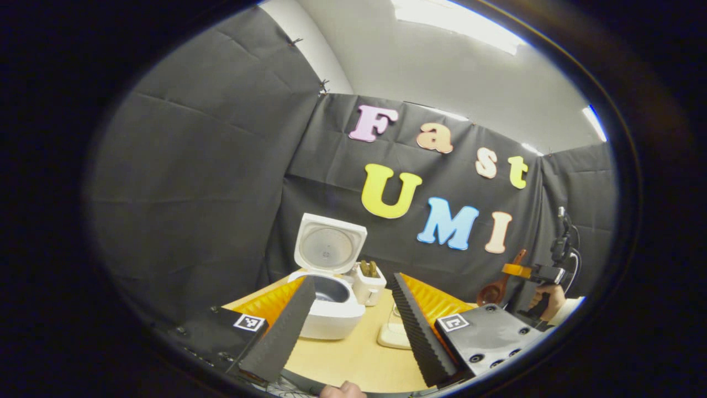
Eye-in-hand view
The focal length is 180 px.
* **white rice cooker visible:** Yes
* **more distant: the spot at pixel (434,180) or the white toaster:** The spot at pixel (434,180)
